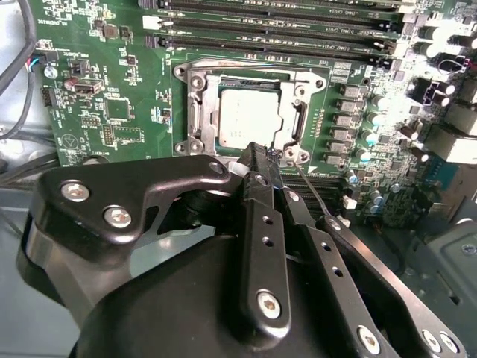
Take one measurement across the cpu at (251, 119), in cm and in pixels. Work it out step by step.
Physical size ~ 4.3 cm
Endpoints: (219, 118), (280, 121)
Size in pixels = sqrt((280 - 219)**2 + (121 - 118)**2) = 61 px
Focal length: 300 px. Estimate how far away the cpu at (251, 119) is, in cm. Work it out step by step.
Depth = focal length * physical size / size in pixels = 300 * 4.3 / 61 = 21.1 cm
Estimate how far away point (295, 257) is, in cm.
9.4
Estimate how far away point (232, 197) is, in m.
0.115
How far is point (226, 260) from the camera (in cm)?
8.1
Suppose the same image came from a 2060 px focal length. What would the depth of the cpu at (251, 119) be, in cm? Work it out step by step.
Depth = focal length * physical size / size in pixels = 2060 * 4.3 / 61 = 145.2 cm
